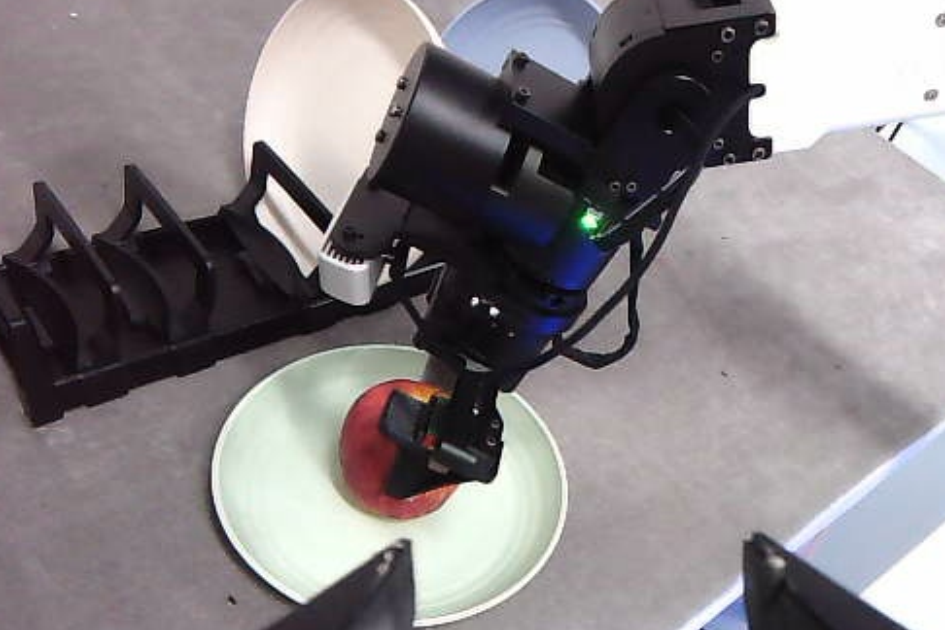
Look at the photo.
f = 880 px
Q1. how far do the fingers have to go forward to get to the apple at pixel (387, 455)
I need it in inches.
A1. roughly 12.1 in

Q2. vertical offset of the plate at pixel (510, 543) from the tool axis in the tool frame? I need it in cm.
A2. down: 19.4 cm

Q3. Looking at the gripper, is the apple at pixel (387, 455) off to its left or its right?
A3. left

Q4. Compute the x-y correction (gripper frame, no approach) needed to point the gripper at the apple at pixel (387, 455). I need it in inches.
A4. left: 4.0 in; down: 4.9 in

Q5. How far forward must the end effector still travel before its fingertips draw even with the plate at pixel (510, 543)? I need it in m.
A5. roughly 0.336 m

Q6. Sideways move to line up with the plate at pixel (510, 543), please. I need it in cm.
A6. left: 4.1 cm

